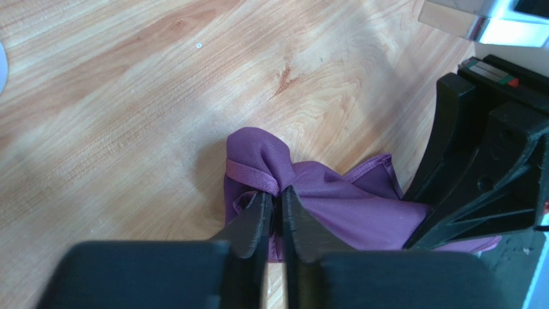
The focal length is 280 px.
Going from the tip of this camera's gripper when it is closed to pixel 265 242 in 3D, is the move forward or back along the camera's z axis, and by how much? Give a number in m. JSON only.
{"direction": "back", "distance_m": 0.068}

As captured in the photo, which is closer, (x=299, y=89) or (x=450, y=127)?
(x=450, y=127)

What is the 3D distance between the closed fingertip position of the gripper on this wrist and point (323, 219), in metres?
0.037

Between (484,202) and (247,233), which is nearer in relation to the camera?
(247,233)

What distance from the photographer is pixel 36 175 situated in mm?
126

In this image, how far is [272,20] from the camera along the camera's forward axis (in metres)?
0.190

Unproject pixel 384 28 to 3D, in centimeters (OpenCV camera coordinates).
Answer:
(9.4, -11.3, 24.3)

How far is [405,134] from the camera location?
24.7cm

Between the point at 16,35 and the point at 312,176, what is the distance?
0.540 feet

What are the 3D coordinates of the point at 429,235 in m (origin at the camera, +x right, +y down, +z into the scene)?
(0.101, 0.053, 0.185)

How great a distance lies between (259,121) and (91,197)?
10.1cm

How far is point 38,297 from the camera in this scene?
0.405 ft

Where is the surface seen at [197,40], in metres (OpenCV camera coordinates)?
(-0.048, -0.069, 0.165)

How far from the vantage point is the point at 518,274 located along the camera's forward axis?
0.311 meters

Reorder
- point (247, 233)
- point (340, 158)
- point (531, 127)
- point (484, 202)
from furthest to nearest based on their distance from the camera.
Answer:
1. point (340, 158)
2. point (484, 202)
3. point (531, 127)
4. point (247, 233)

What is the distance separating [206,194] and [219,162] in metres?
0.020

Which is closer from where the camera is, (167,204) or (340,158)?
(167,204)

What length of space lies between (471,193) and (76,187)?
209mm

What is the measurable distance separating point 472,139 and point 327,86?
0.330 feet

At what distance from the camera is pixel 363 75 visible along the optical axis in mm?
227

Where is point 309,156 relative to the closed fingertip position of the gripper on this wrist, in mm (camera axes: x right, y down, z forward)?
(22, -19, 47)

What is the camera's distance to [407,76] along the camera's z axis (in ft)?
0.832

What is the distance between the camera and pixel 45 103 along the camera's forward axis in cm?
12.9

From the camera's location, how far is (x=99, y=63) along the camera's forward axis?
14.1 centimetres

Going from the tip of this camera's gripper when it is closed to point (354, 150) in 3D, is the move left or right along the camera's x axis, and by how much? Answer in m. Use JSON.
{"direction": "right", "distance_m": 0.060}

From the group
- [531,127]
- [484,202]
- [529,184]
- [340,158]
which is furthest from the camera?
[340,158]

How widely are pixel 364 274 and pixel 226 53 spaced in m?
0.167
